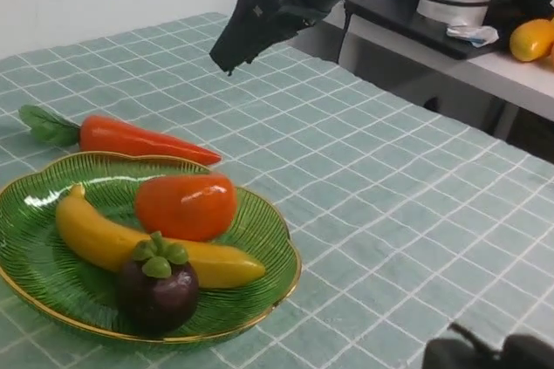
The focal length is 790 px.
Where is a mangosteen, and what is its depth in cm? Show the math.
Position in the image: (157, 280)
Edges: (134, 325), (184, 249)
Apparent size = sqrt((184 - 134)^2 + (325 - 249)^2) = 91 px
Actual size ≈ 6.4 cm
Depth = focal length * actual size / apparent size = 790 * 6.4 / 91 = 55.6 cm
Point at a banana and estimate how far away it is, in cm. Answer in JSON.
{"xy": [99, 239], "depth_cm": 60.5}
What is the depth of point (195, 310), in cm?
60.0
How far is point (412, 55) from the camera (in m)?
1.30
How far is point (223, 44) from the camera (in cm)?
63.6
